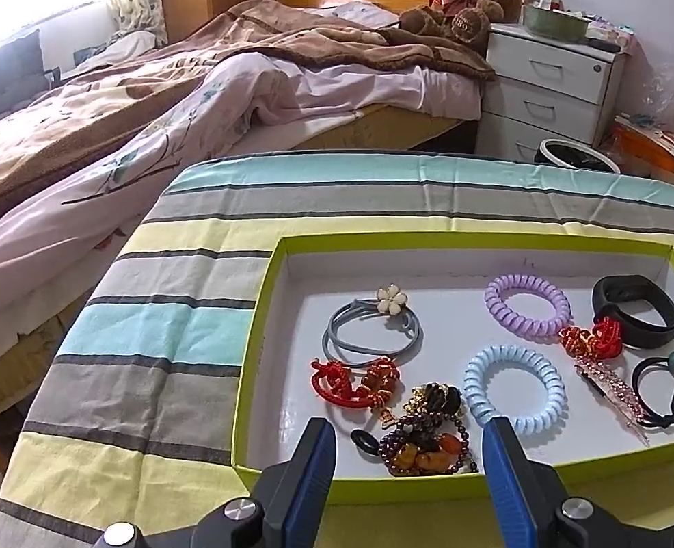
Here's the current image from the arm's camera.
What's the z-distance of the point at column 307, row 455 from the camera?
9.7 centimeters
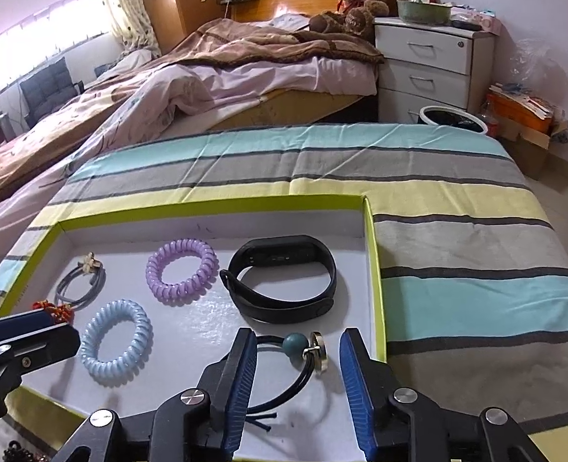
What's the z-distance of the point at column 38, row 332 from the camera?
11.3 centimeters
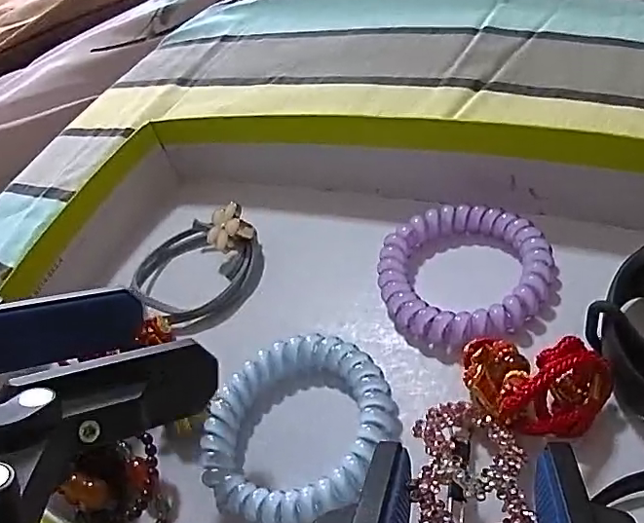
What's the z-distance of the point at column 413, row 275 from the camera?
18.1 centimeters
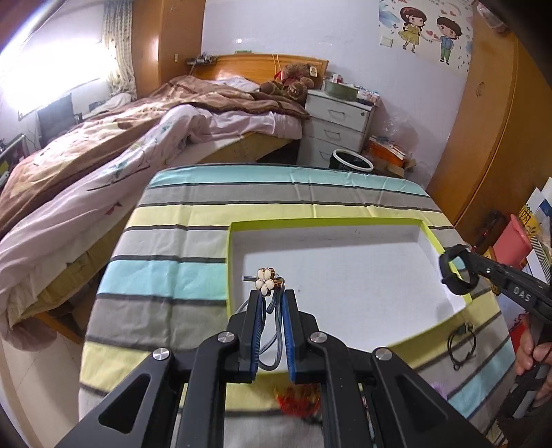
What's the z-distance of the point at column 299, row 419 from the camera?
12.2 centimeters
